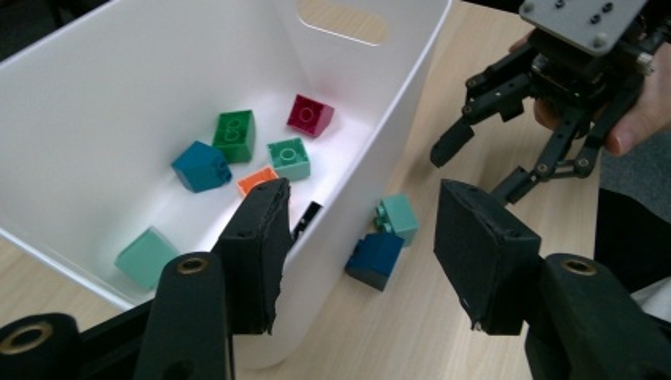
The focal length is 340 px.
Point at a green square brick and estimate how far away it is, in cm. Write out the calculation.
Location: (236, 127)
Edges: (214, 136), (253, 136)
Size in the image = 253 - 214 = 39 px
Real size ~ 3.6 cm
Depth = focal length * real size / size in the image = 340 * 3.6 / 39 = 31.4 cm
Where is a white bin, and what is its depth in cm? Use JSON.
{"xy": [117, 91], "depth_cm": 22.6}
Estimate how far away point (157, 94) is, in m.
0.255
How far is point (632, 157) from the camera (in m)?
1.201
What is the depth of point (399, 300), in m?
0.253
